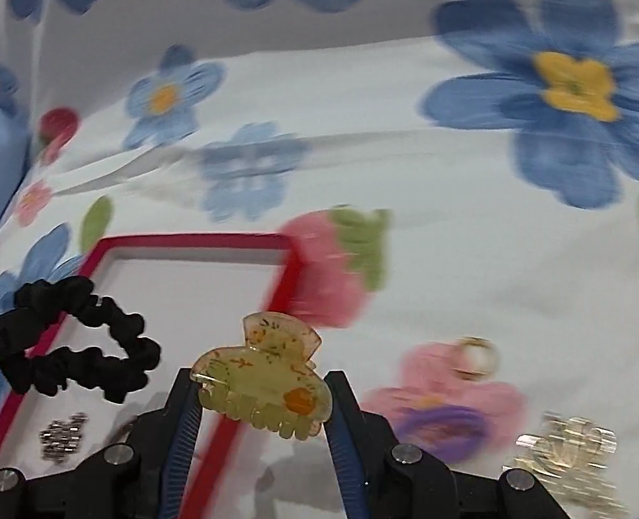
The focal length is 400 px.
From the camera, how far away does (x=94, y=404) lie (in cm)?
24.5

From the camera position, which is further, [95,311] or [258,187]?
[258,187]

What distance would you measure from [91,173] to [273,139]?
10.39 inches

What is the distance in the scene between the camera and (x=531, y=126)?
10.25 inches

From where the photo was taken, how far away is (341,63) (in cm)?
34.5

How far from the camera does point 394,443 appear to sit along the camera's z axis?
0.280 feet

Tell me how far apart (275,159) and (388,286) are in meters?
0.165

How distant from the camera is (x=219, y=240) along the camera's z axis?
28.5 cm

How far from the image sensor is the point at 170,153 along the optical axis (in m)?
0.378

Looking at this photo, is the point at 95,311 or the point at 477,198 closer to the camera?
the point at 95,311

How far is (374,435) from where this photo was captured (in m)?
0.088

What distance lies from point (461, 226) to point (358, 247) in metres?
0.069

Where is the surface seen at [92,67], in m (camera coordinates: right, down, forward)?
(-0.287, -0.261, 0.411)

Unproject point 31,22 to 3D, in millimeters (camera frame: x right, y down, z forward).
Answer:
(-375, -339, 357)

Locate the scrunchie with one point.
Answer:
(97,351)

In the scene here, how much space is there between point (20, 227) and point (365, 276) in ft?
1.616

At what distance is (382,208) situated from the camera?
0.873 ft

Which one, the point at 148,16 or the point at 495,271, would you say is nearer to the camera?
the point at 495,271
